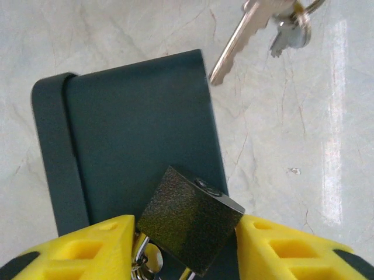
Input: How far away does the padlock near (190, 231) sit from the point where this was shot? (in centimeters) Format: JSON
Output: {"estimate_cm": 8.1}
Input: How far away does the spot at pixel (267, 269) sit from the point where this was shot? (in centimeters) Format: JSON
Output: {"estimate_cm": 6.1}
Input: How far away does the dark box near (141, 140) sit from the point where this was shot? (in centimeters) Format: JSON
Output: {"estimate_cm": 9.7}
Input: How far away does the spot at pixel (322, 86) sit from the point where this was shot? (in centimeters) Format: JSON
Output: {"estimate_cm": 19.9}
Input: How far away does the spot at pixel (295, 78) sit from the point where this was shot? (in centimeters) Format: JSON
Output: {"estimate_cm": 20.2}
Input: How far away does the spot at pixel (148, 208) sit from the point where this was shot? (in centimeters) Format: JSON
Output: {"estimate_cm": 8.7}
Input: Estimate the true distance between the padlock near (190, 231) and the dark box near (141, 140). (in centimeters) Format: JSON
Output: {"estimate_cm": 4.1}
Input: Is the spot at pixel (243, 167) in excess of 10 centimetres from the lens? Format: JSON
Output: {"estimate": true}
